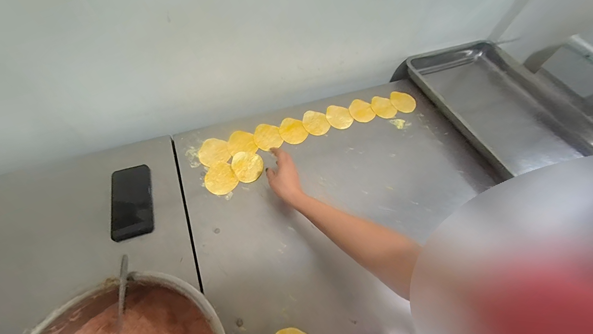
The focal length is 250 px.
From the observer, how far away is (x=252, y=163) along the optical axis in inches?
24.33

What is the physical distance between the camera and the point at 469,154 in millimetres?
668

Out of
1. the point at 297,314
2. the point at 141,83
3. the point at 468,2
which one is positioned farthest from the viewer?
the point at 468,2

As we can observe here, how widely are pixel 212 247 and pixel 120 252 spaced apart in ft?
0.58

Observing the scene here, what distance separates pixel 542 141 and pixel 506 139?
0.10m

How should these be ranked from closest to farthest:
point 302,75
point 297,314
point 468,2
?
point 297,314, point 302,75, point 468,2

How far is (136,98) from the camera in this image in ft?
1.92

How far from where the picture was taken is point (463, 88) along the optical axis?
1.01 m

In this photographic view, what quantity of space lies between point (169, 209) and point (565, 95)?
4.002 feet

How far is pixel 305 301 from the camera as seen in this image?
18.65 inches

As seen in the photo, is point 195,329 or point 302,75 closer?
point 195,329

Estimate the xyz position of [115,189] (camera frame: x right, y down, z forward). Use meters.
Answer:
(-0.399, 0.050, 0.551)

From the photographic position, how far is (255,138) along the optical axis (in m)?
0.66

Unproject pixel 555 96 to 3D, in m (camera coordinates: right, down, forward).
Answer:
(0.814, -0.221, 0.786)

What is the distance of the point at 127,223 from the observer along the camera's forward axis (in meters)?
0.52

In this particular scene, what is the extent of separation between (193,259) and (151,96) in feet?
1.28

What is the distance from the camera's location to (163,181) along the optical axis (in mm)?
577

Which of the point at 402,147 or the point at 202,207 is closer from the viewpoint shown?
the point at 202,207

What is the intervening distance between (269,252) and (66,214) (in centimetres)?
44.4

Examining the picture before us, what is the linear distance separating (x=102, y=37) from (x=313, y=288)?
656 mm

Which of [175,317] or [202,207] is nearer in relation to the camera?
[175,317]

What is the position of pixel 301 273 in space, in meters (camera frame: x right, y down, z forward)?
(0.010, 0.213, 0.501)

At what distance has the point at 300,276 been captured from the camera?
0.50m
